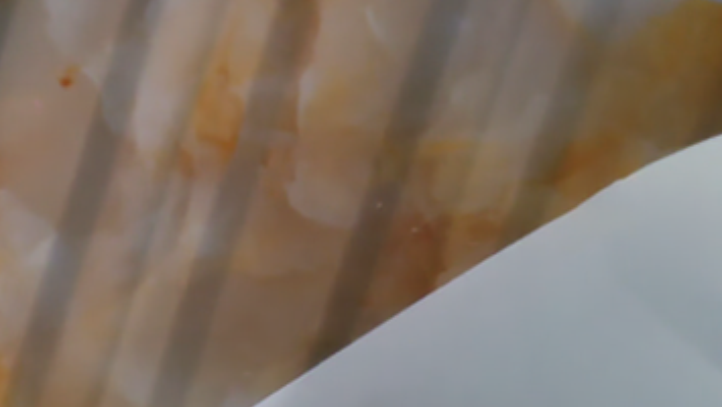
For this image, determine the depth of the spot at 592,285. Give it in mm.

263

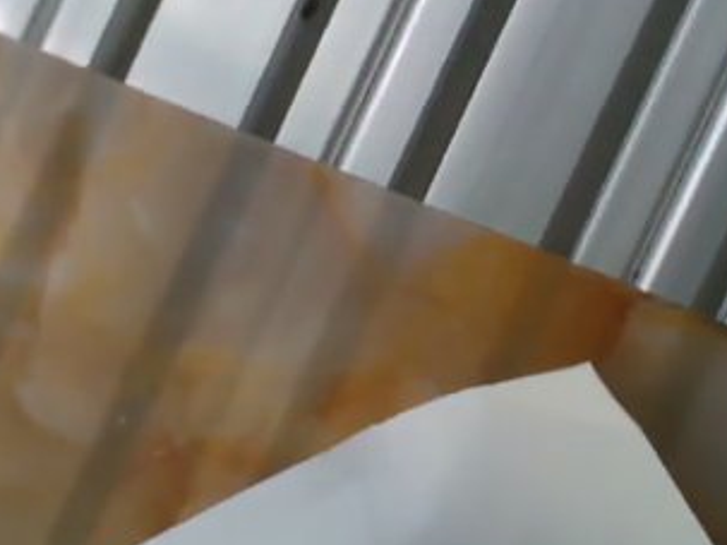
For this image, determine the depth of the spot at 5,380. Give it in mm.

265

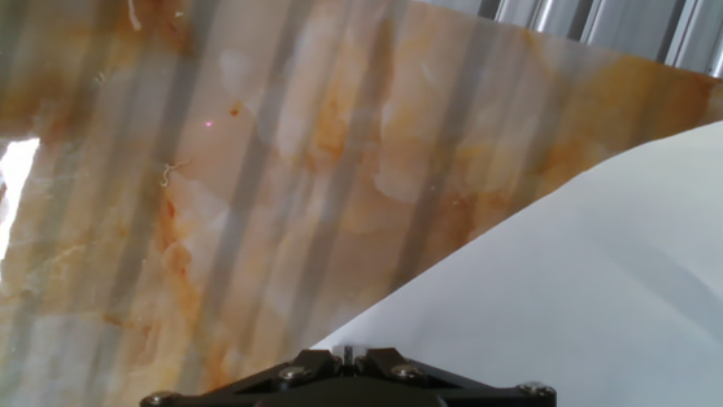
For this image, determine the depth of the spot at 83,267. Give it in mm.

266

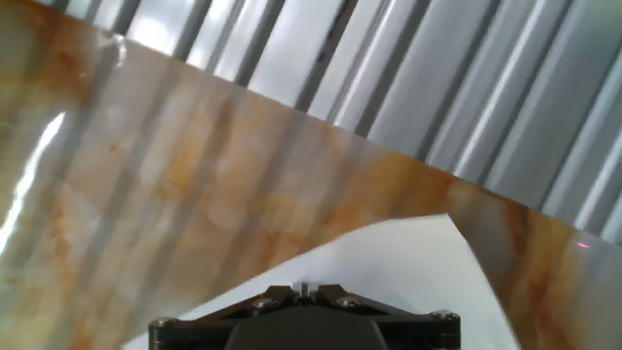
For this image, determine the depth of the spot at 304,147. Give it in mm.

269

